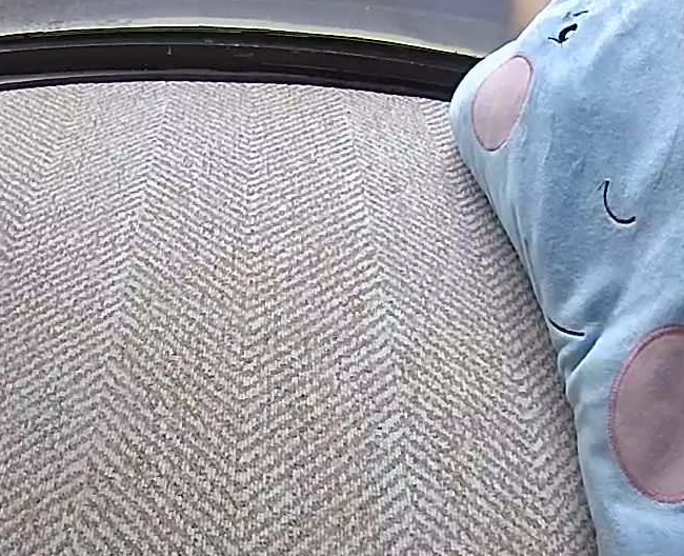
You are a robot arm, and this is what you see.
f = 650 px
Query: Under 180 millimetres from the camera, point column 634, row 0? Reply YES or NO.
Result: NO
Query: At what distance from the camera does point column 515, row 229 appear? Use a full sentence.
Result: In this image, the depth of point column 515, row 229 is roughly 390 millimetres.
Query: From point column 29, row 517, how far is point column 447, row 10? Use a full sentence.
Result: The actual distance between point column 29, row 517 and point column 447, row 10 is close to 587 millimetres.
